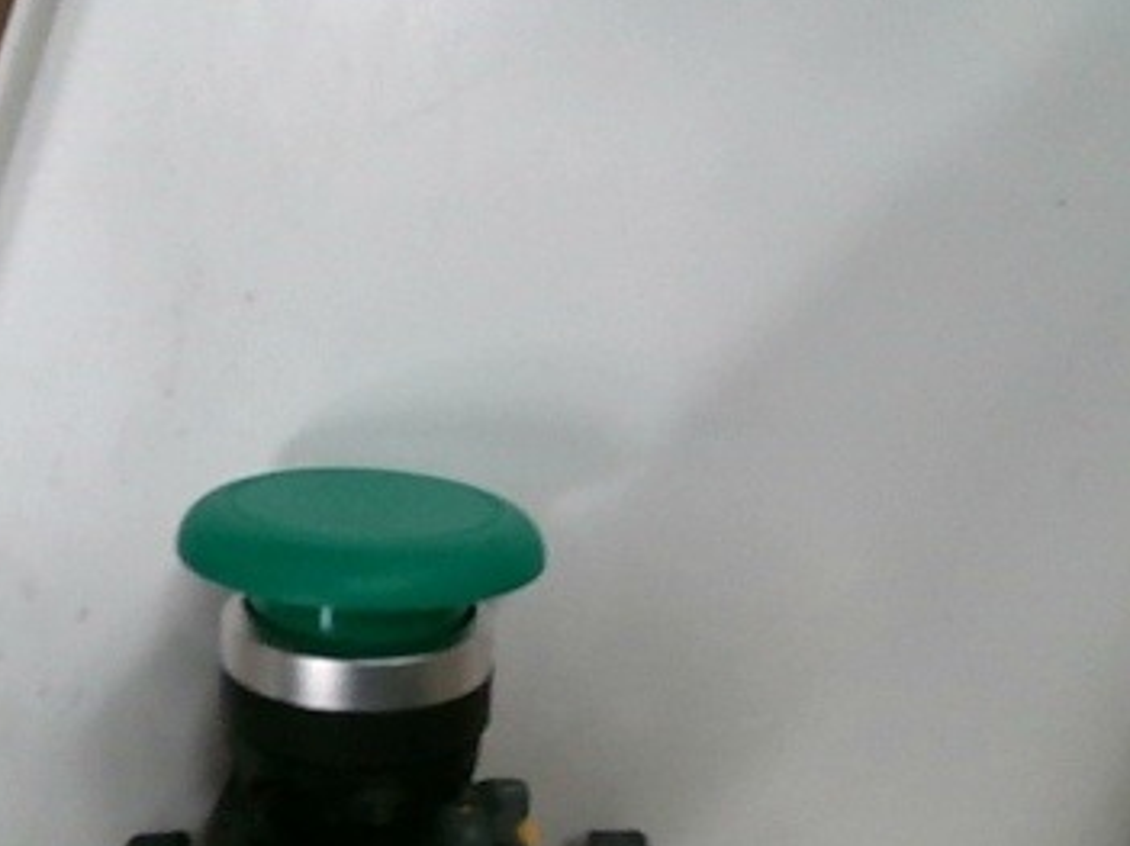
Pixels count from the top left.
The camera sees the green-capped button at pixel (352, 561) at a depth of 0.12 meters.
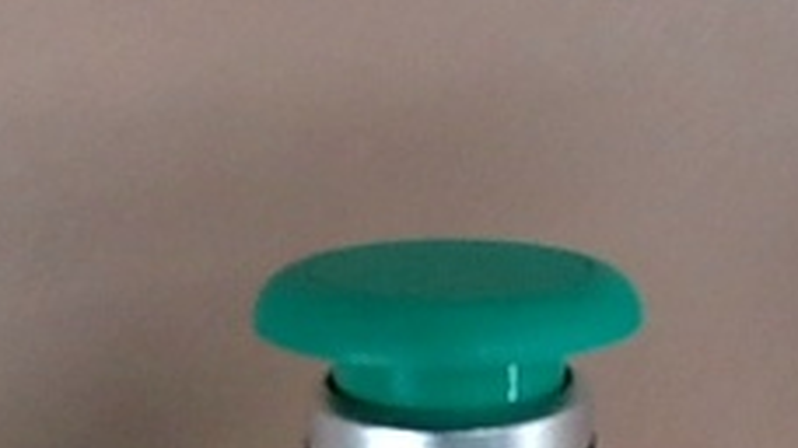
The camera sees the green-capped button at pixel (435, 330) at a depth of 0.13 meters.
